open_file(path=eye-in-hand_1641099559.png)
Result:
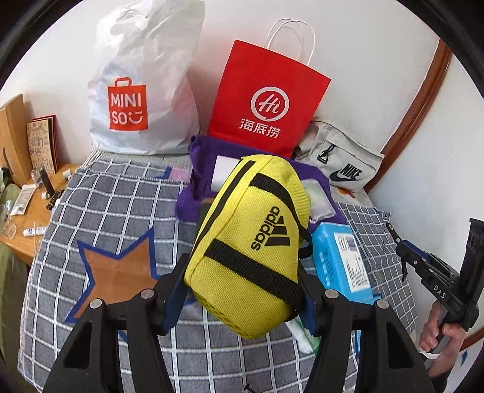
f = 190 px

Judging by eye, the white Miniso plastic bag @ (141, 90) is 22.0 cm from the camera.
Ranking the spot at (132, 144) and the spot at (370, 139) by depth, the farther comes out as the spot at (370, 139).
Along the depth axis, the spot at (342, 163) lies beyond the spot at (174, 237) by 20.1 cm.
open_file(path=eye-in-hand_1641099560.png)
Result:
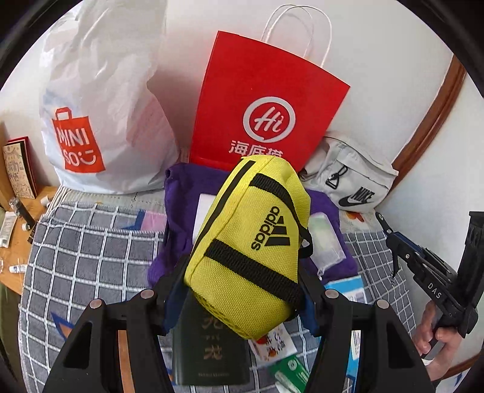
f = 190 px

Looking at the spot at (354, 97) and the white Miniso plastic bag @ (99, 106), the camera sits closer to the white Miniso plastic bag @ (99, 106).
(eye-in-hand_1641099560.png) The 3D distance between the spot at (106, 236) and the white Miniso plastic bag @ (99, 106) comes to 18.7 cm.
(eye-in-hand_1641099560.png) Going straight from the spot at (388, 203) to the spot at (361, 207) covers 30.3 cm.
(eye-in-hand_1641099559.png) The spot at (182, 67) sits 22.0 cm from the camera.
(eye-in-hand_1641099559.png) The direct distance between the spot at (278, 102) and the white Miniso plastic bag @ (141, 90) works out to 27.5 cm.
